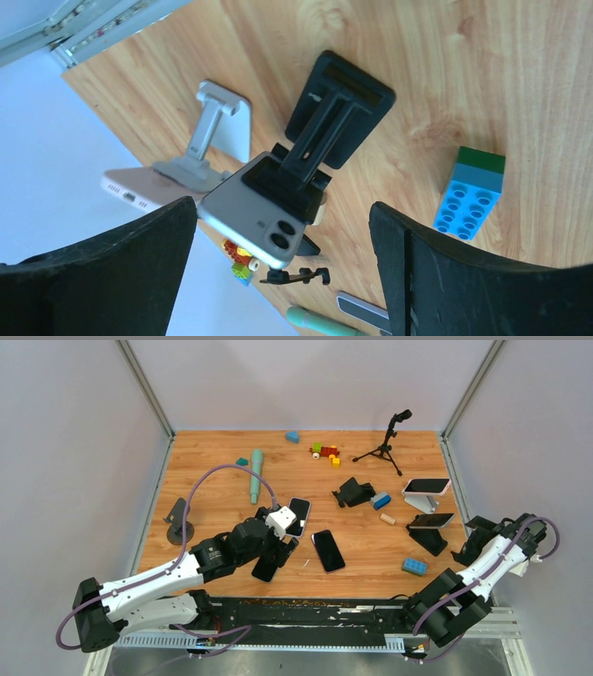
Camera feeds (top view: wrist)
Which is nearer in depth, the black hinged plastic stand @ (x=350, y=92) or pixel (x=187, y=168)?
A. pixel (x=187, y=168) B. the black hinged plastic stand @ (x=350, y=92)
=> B.
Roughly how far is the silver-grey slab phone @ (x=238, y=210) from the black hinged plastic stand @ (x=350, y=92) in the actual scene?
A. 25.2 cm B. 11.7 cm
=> B.
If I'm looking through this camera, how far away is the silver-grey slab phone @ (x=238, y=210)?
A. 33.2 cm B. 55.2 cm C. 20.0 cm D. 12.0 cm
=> C.
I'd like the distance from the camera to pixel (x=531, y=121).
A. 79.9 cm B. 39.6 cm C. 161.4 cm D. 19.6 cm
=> D.
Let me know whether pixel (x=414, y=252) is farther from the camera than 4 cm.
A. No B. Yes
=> B.
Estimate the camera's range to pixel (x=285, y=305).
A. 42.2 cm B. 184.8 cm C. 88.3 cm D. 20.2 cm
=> C.
